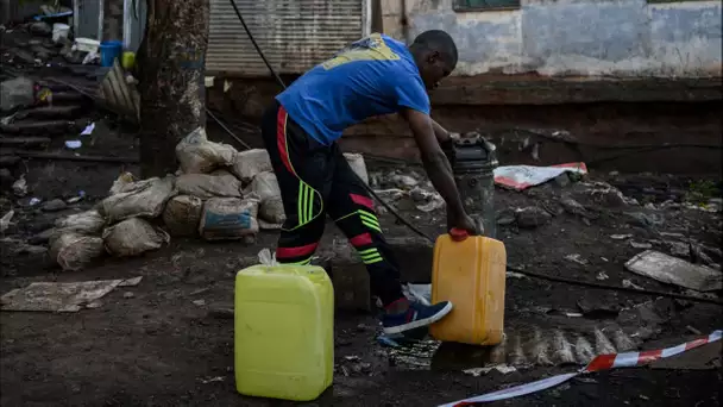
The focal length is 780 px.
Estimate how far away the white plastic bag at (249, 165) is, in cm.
650.4
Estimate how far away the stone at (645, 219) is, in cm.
693.8
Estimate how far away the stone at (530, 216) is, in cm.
660.2
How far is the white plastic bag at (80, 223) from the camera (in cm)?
607.4
